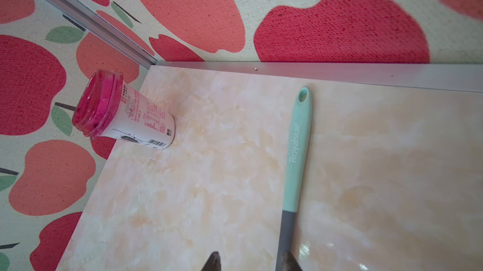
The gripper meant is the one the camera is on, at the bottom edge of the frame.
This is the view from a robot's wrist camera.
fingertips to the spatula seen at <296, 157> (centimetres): 9.4
